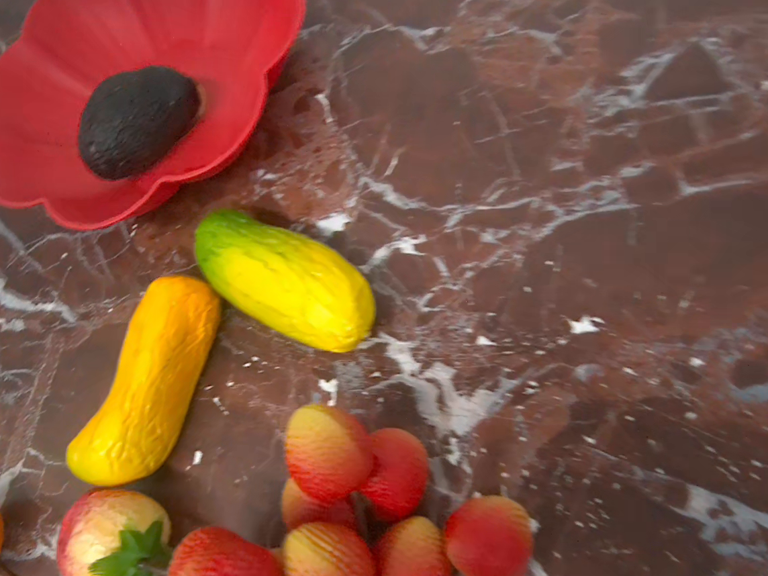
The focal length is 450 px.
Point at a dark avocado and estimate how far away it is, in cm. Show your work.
Location: (140, 111)
Edges: (87, 165), (179, 73)
Span in the image = sqrt((179 - 87)^2 + (165 - 73)^2) = 130 px
Physical span ≈ 8.6 cm
Distance from the camera = focal length * physical span / span in the image = 450 * 8.6 / 130 = 29.8 cm
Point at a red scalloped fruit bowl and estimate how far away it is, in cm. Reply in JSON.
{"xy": [194, 7], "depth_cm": 36.7}
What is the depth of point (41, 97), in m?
0.358
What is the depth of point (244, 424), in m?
0.268
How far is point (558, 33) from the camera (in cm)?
29.3
